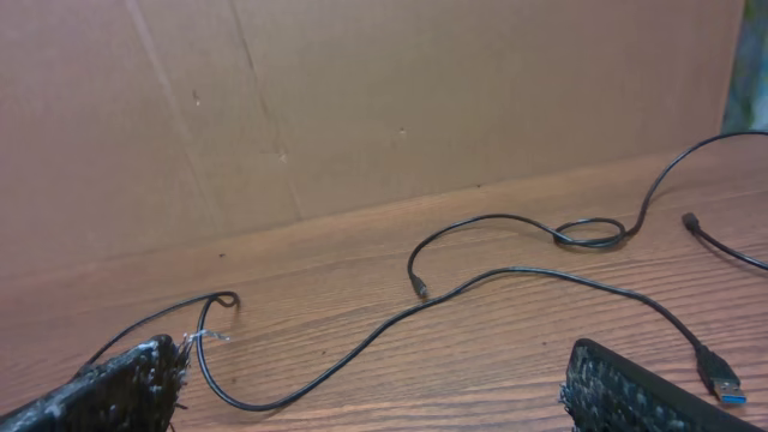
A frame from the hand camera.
Tell me the sideways offset of the blue insert at (733, 399) relative to the end effector. Measure in centimeters. Tell me briefly.
21.8 centimetres right, approximately.
How far should I advance the hand so its fingertips are level with the blue insert at (733, 399) (centimeters)? Tell me briefly.
10.1 centimetres from the fingertips.
Vertically, in the gripper's view, how far is the blue insert at (733, 399) from the jaws' center line (centimeters)? Tell me briefly.
That's 13.3 centimetres down, gripper frame.
